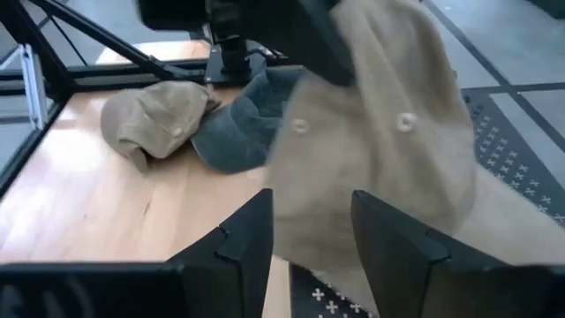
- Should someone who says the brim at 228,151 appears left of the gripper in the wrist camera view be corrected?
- No.
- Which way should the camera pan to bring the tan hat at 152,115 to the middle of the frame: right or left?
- Left.
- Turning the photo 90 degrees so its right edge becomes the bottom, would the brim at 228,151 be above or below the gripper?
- Above.
